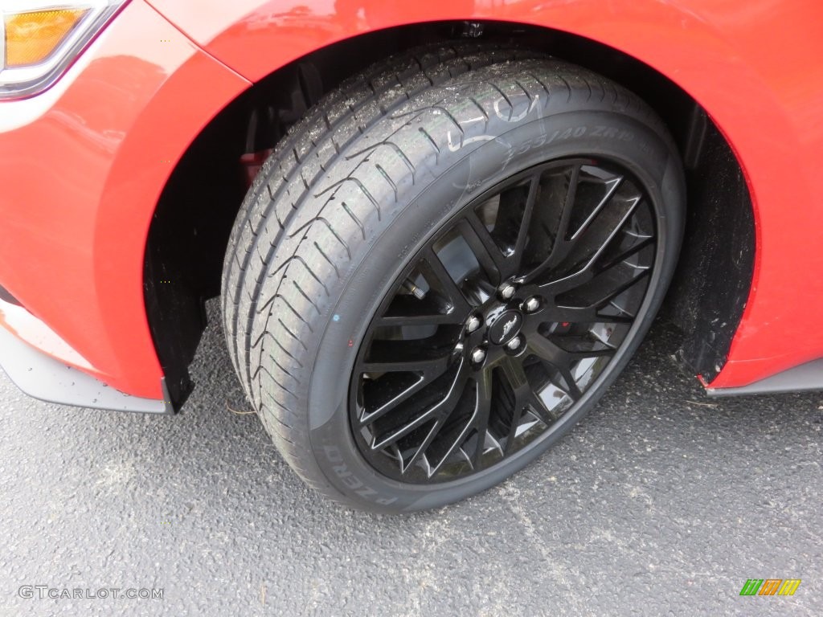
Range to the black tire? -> 41.5 inches
